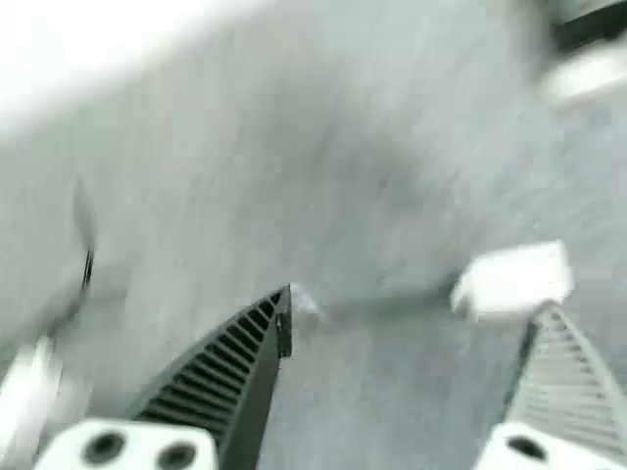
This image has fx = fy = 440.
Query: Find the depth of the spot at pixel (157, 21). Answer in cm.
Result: 42 cm
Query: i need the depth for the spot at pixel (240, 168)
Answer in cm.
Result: 33 cm
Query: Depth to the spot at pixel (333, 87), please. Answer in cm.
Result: 34 cm
